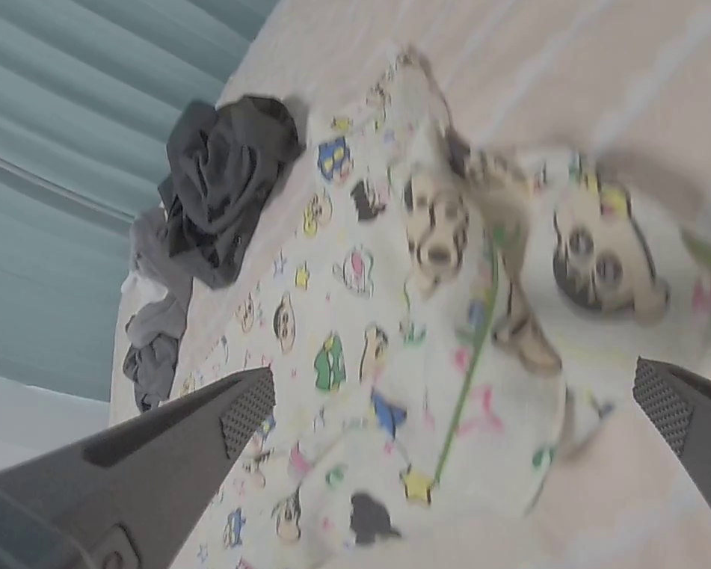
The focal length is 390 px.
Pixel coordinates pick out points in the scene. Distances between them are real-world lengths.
Euclidean the spot at <343, 128>–the spot at <317, 172> = 5.1 cm
distance camera to the spot at <665, 79> = 13.9 cm
3D distance between the spot at <454, 512> and the spot at <274, 88> = 67.1 cm
